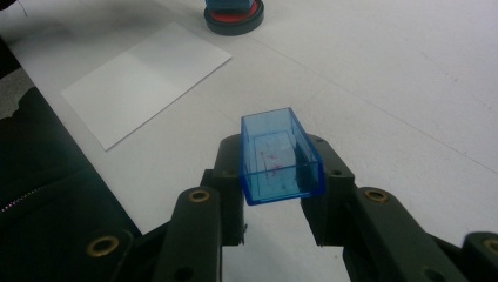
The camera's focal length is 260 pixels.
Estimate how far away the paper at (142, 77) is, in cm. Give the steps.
Actual span ≈ 14.6 cm
Opposite edges: (83, 121), (198, 37)
Span in pixels = sqrt((198 - 83)^2 + (121 - 37)^2) = 142 px
Distance from the camera = focal length * actual span / span in pixels = 260 * 14.6 / 142 = 26.7 cm
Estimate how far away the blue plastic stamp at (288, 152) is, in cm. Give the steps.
Actual span ≈ 2.4 cm
Opposite edges: (241, 160), (315, 149)
Span in pixels = sqrt((315 - 241)^2 + (160 - 149)^2) = 75 px
Distance from the camera = focal length * actual span / span in pixels = 260 * 2.4 / 75 = 8.3 cm
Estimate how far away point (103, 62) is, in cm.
27.9
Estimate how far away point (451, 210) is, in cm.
16.5
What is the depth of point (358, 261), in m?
0.067
